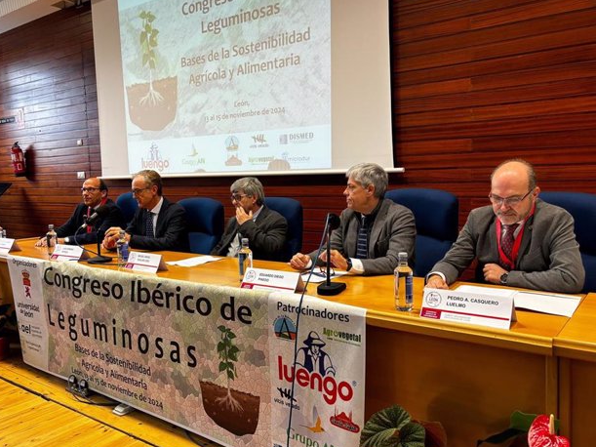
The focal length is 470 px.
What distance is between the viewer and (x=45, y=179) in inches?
216

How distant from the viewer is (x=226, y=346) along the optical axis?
163 centimetres

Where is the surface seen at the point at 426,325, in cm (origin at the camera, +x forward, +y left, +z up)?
(123, -33, -26)

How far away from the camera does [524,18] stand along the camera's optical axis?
2544mm

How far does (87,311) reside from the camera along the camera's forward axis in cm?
210

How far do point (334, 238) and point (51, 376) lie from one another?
165cm

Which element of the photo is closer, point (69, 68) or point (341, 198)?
point (341, 198)

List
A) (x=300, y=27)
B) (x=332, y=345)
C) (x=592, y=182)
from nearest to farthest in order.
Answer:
(x=332, y=345) < (x=592, y=182) < (x=300, y=27)

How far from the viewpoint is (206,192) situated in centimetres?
401

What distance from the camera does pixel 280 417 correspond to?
1.51 metres

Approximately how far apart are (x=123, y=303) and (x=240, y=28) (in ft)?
7.86

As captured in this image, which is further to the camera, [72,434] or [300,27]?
[300,27]

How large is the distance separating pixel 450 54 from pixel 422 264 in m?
1.36

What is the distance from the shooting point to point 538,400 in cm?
112

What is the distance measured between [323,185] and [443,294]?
217 centimetres

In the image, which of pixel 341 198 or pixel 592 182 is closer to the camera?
pixel 592 182

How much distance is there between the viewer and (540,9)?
249 cm

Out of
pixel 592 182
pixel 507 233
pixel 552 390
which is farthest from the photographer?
pixel 592 182

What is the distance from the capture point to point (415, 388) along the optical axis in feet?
4.33

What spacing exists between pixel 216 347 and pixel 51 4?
4701 millimetres

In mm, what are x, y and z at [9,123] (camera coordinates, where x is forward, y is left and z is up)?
(5862, 3644, 1262)

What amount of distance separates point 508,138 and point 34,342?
2.79m

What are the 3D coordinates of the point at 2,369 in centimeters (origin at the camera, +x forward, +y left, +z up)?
(259, 163, -80)
